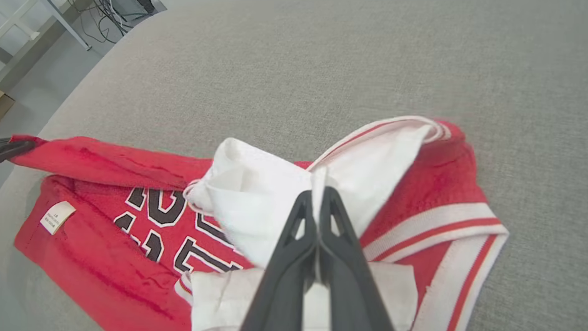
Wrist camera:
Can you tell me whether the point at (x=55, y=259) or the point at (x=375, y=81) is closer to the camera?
point at (x=375, y=81)

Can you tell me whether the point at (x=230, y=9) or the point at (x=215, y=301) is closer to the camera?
point at (x=215, y=301)

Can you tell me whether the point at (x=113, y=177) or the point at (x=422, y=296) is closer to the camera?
point at (x=422, y=296)

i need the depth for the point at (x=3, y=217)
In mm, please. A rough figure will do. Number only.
421

